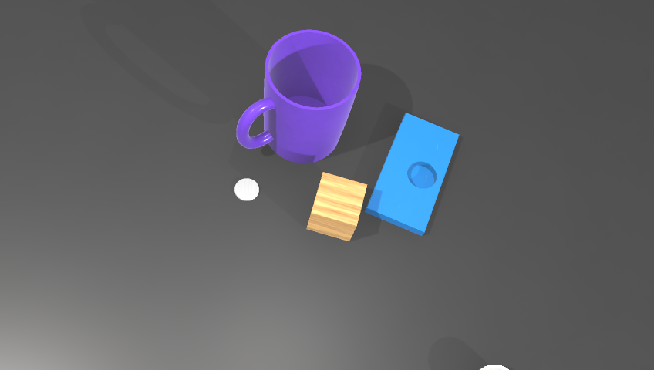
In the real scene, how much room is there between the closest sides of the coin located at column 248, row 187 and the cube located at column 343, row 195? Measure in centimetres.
4.7 centimeters
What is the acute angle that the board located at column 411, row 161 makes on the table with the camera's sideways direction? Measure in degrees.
68°
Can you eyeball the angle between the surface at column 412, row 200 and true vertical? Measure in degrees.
90°
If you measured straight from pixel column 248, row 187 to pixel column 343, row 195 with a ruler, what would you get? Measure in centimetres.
8.5 centimeters
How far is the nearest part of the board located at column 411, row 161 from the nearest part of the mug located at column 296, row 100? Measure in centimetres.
4.5 centimeters
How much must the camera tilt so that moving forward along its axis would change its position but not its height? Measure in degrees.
64°
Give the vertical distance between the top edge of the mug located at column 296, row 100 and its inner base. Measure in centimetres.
8.8 centimeters
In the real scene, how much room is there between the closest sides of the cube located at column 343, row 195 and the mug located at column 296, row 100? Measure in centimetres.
2.5 centimeters
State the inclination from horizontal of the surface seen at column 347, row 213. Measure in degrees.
0°
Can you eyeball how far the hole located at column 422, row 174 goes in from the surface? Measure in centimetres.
0.8 centimeters
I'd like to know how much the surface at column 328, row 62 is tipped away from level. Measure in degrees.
89°
